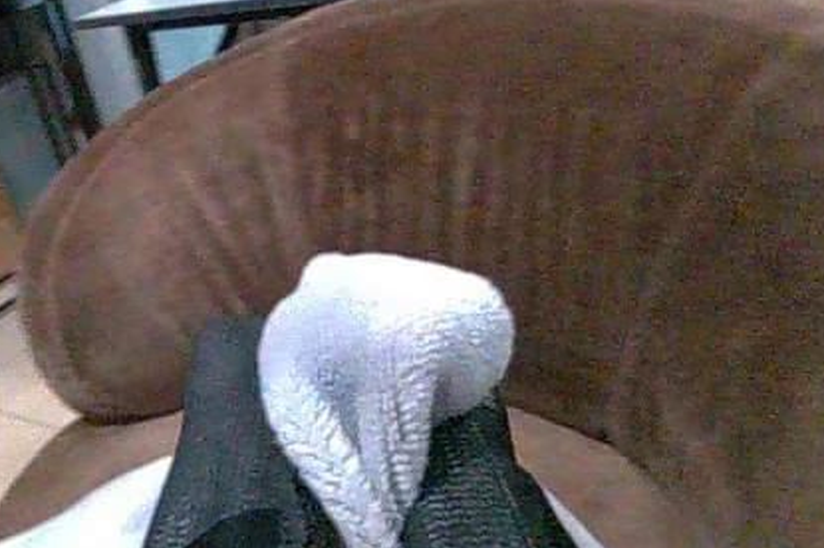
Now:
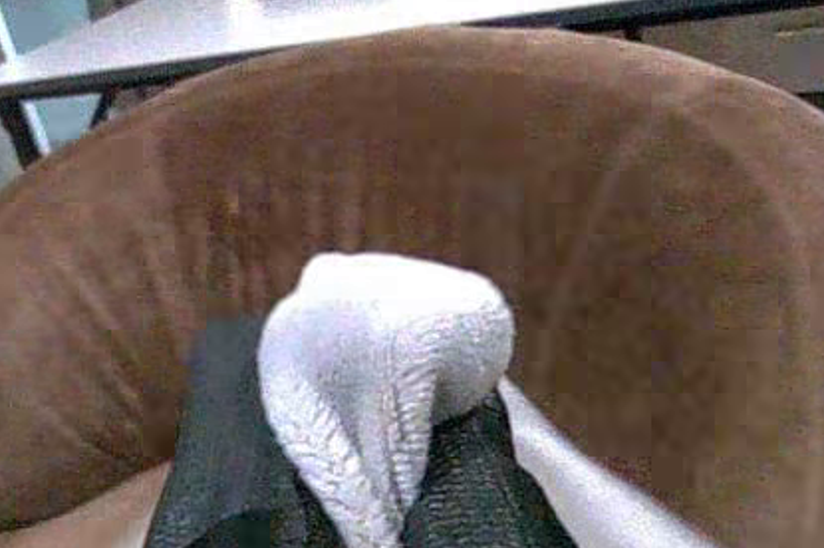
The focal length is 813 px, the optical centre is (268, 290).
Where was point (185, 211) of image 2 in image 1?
[305, 135]
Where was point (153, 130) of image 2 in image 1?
[276, 57]
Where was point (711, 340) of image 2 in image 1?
out of view
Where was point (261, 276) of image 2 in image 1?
[374, 202]
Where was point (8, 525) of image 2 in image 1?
[122, 418]
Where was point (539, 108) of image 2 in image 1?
[669, 41]
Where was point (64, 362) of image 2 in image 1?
[181, 272]
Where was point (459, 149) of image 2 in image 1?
[583, 82]
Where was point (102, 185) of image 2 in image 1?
[226, 107]
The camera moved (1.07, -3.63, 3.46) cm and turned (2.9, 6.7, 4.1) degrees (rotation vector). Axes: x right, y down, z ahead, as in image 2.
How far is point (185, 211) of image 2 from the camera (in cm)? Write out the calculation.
In image 1: (305, 135)
Lens distortion: small
Corrected for the turn = (305, 135) rotated by (-2.9, -6.7, -4.1) degrees = (200, 178)
Disparity in y = 178 - 211 = -33 px
Pixels from centre = 178 - 290 = -112 px
Depth = (focal length · move down - pixels from centre · move ahead) / disparity = (813 · (-3.63) - (-112) · 3.46) / (-33) = (-2951.19 - (-387.52)) / (-33) = -2563.67 / (-33) = 77.7 cm
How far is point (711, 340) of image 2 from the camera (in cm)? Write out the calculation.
In image 1: out of view, so can't triangulate
Depth by eye ≈ 45.0 cm
